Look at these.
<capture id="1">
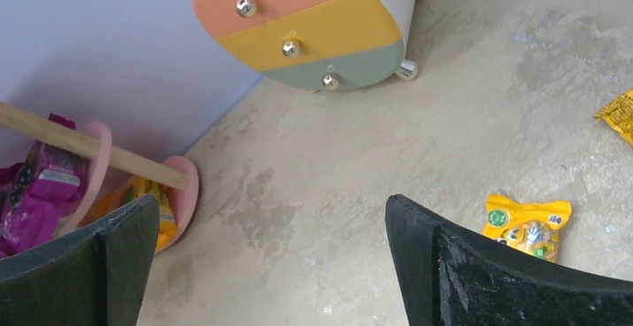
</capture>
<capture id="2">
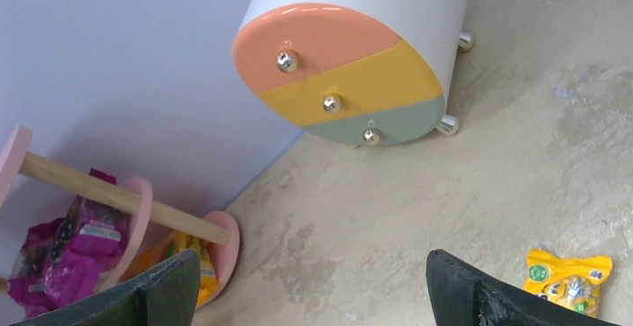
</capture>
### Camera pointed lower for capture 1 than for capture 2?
Yes

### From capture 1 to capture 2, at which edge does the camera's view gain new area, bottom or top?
Top

